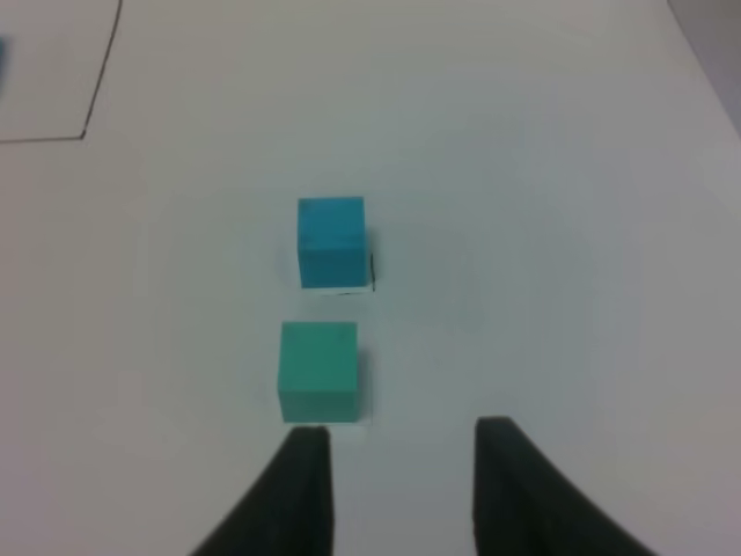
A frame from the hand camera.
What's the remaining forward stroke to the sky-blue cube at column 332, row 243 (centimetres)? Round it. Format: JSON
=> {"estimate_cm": 29}
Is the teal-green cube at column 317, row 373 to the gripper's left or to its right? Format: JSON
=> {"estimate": "left"}
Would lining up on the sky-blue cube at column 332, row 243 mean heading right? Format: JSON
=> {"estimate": false}
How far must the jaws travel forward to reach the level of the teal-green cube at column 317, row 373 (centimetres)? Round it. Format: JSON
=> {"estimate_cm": 22}
